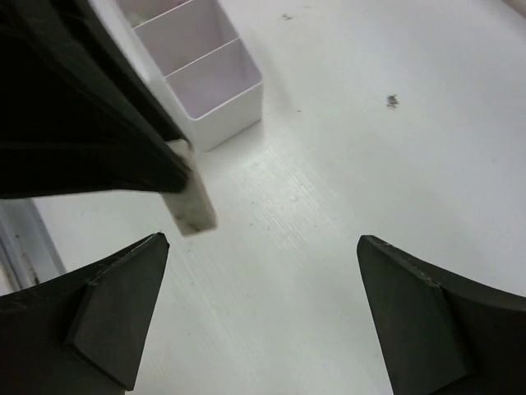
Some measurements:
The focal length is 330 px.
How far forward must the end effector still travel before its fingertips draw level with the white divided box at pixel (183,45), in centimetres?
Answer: about 28.1 cm
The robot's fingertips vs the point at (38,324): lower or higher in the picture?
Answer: higher
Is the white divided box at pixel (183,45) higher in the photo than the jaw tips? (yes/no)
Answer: yes
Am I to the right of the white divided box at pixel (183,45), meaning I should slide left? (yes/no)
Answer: yes
